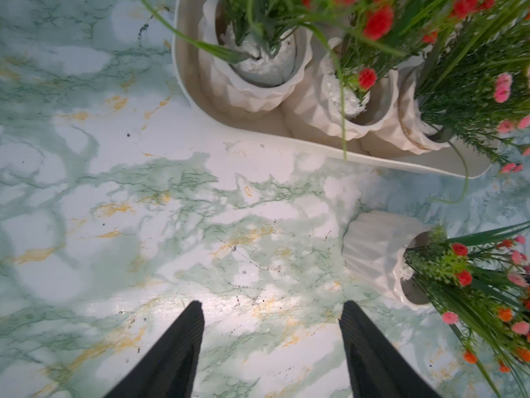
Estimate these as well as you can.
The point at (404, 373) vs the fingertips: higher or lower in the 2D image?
Lower.
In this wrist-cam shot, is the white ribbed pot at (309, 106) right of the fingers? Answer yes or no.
Yes.
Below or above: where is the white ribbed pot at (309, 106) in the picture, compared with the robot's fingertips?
Above.
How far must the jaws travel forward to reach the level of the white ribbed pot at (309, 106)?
Around 14.8 centimeters.
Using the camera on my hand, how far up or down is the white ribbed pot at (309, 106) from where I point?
Up: 5.8 centimeters.
